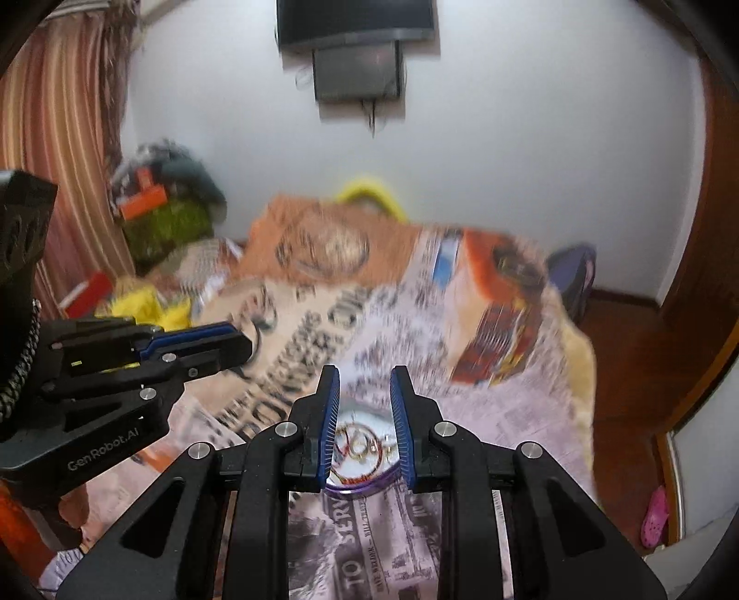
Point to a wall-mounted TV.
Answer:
(355,27)

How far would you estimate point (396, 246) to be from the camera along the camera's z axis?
2.334 ft

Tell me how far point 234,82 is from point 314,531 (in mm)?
1805

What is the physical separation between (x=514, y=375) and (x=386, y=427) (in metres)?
0.201

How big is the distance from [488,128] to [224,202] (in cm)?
155.7

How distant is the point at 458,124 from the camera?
105.5 centimetres

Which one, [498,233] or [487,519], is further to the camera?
[498,233]

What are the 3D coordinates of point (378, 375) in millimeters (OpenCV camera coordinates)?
(21, 84, 336)

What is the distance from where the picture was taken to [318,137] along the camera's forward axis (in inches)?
49.02

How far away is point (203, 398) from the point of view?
29.1 cm

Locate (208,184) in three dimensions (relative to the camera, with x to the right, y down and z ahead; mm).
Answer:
(-896, -711, 1406)

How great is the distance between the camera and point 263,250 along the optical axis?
65.5cm

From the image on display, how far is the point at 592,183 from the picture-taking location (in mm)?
989

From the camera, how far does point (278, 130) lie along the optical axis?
1.250 meters

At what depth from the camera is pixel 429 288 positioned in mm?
569

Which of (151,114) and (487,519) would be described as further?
(151,114)

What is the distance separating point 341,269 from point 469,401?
0.394m

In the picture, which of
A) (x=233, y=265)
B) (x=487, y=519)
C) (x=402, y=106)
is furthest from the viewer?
(x=402, y=106)
